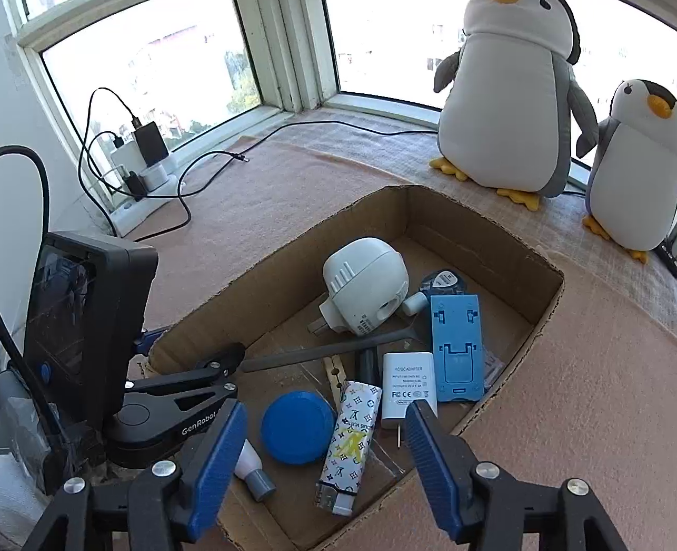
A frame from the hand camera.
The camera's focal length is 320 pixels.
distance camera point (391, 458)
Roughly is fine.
0.18 m
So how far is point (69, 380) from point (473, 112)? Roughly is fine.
0.42 m
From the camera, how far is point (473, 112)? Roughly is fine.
0.32 m
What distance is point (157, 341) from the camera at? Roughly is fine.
0.19 m
